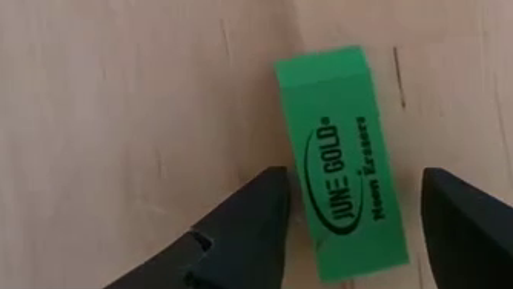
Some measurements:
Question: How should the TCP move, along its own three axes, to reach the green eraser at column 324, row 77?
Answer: The fingertips need to go 9 millimetres to the left, 25 millimetres up and 1 millimetre back.

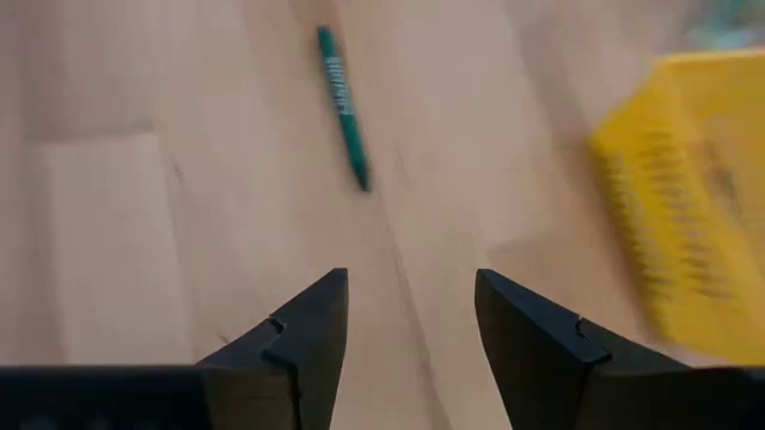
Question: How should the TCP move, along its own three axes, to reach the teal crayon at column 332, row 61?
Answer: The fingertips need to go 36 millimetres to the left, 61 millimetres up and 118 millimetres forward.

